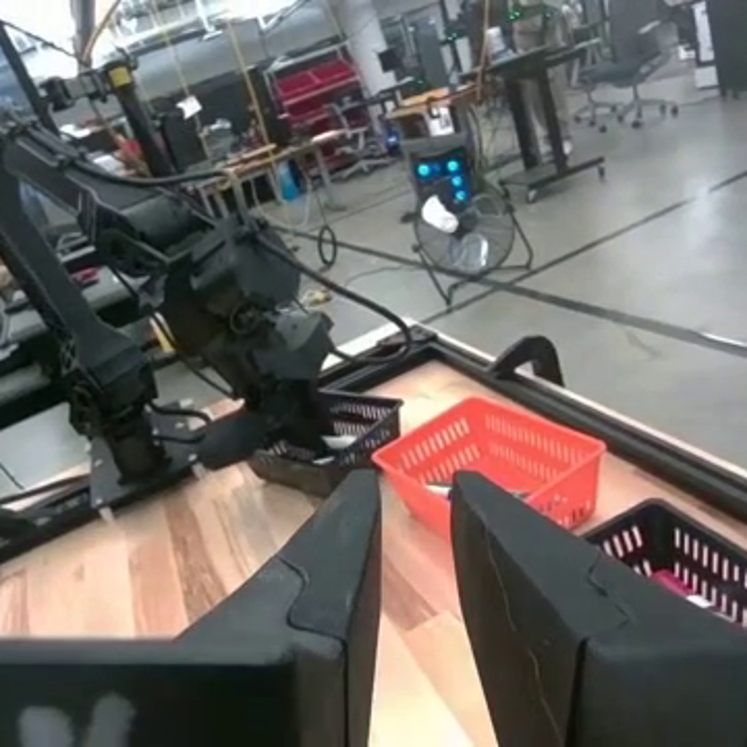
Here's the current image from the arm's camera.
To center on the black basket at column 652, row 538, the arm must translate right.
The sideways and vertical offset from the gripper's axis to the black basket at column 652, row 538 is 0.170 meters right and 0.174 meters down.
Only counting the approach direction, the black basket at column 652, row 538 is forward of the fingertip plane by 0.244 meters.
